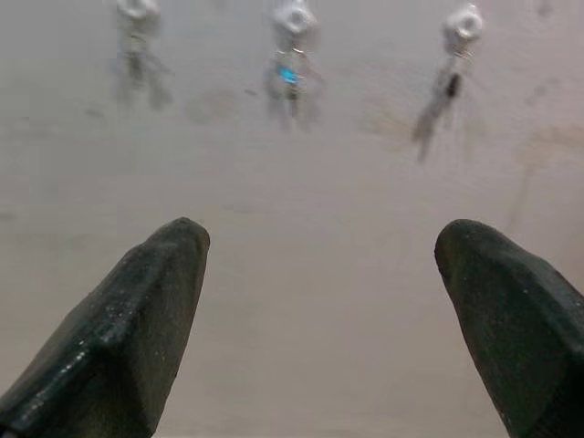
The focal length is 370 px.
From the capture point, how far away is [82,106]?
0.567 metres

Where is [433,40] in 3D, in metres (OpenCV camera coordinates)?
(0.204, -0.249, 0.527)

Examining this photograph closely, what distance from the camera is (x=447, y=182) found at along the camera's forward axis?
61.4cm

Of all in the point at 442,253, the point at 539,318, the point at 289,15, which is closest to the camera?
the point at 539,318

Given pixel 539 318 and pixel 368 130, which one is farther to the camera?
pixel 368 130

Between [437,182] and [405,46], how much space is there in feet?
0.719

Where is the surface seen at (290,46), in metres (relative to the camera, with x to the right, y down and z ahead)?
(-0.001, -0.240, 0.529)

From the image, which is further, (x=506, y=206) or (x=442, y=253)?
(x=506, y=206)

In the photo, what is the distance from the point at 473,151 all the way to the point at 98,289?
2.065ft

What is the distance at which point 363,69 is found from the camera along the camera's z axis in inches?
21.37

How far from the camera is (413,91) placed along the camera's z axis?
555 millimetres

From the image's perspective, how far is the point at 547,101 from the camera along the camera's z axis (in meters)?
0.564

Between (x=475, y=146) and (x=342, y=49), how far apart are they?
0.262 m

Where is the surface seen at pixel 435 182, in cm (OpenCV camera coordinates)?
(24.0, -5.2, 61.4)

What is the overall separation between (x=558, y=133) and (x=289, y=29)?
0.452 metres

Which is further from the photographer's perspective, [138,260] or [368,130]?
[368,130]

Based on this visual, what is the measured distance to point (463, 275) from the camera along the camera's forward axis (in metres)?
0.089

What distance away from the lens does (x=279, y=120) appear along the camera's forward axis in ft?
1.879

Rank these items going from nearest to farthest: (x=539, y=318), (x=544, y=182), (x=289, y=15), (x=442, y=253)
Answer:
(x=539, y=318)
(x=442, y=253)
(x=289, y=15)
(x=544, y=182)

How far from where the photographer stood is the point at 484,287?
0.079 m

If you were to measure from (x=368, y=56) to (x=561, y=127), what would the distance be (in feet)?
1.087

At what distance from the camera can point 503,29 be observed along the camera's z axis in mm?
523

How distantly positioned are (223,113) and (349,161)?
213mm
